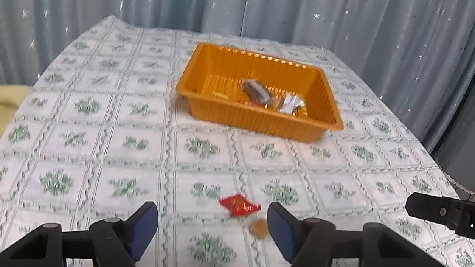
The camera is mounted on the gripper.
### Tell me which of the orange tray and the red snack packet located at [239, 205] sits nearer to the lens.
red snack packet

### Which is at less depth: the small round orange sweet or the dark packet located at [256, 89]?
small round orange sweet

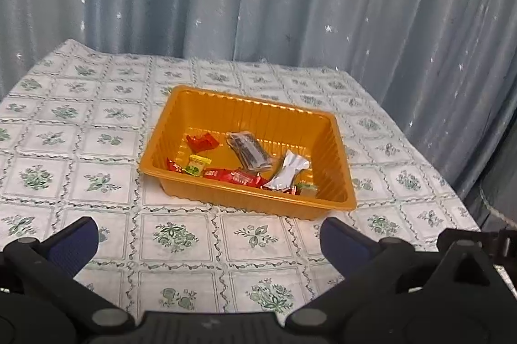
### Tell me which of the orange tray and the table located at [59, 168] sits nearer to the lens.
table

